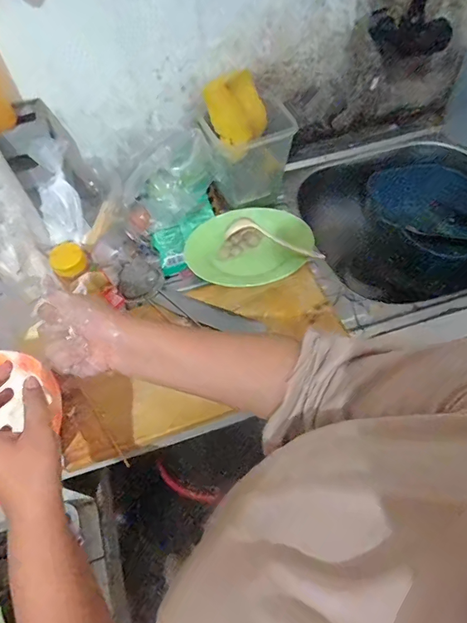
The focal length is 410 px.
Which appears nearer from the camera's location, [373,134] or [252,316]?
[252,316]

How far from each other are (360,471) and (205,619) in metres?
0.12

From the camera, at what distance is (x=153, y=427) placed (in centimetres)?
51.9

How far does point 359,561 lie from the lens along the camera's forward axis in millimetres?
207

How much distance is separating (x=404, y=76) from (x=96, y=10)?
1.696ft

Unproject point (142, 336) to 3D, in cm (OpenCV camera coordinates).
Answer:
(-8.9, 2.4, 40.2)

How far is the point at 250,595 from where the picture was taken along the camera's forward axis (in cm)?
23.2

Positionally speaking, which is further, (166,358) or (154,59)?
(154,59)

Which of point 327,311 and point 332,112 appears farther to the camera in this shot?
point 332,112

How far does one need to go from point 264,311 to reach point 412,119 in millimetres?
535

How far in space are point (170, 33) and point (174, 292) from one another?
0.36 metres

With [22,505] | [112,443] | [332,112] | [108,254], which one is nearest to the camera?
[22,505]

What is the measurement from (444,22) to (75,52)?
1.805 feet

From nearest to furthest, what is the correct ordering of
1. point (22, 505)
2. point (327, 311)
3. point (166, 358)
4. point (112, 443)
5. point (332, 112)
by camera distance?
point (22, 505)
point (166, 358)
point (112, 443)
point (327, 311)
point (332, 112)

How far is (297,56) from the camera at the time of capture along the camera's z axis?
64.7 cm

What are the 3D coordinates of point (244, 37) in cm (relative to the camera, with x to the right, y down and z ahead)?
(1.7, -40.5, 60.4)

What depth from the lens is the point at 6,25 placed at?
1.668ft

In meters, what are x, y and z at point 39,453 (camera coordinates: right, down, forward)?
(-0.156, 0.114, 0.329)

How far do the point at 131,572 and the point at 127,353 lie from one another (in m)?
0.52

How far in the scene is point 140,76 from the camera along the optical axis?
60.2 cm

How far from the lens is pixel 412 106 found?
0.78 m

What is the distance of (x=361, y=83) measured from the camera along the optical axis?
2.382 ft

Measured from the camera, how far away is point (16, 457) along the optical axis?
32.0 cm
